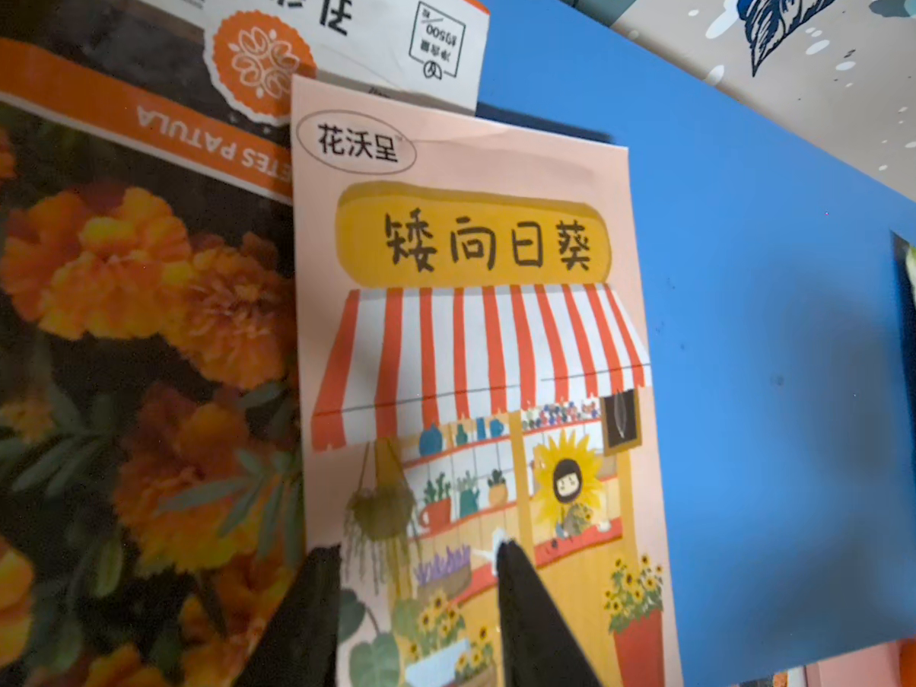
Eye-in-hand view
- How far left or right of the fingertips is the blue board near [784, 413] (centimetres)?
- My estimate is 14.1 cm to the right.
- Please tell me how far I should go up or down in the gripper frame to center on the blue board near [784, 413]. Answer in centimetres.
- Move 4.5 cm down.
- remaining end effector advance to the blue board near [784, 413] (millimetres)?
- The blue board near [784, 413]: 90 mm.
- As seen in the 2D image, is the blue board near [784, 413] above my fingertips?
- Yes.
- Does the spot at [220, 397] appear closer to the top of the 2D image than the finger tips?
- Yes.
